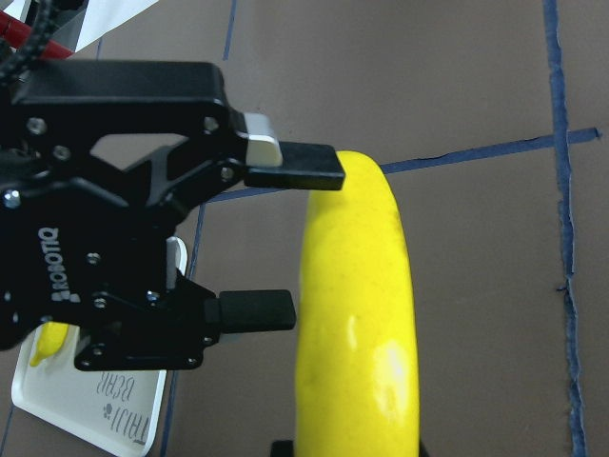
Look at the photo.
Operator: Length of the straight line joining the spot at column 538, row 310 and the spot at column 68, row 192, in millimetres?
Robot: Straight line: 298 mm.
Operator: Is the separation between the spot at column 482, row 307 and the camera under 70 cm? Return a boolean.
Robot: True
